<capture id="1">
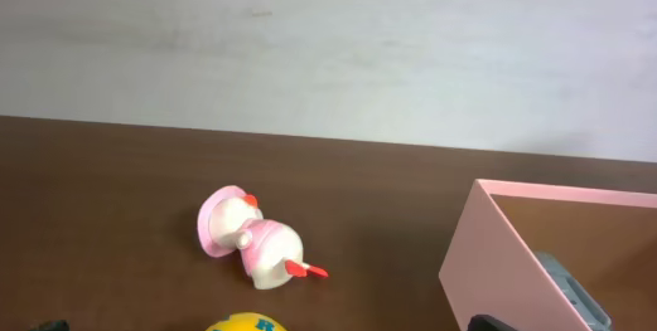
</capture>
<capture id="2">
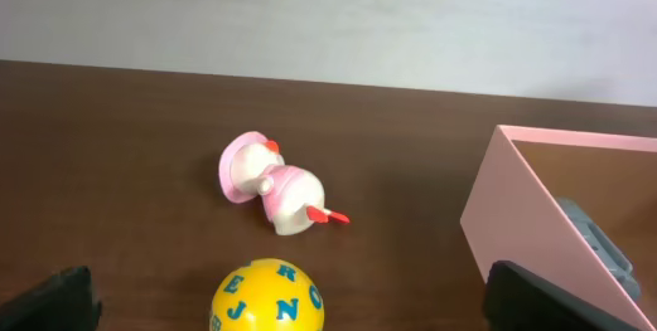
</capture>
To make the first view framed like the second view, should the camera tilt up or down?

down

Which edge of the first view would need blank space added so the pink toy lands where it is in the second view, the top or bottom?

bottom

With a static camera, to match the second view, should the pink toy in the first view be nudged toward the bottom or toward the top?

toward the top

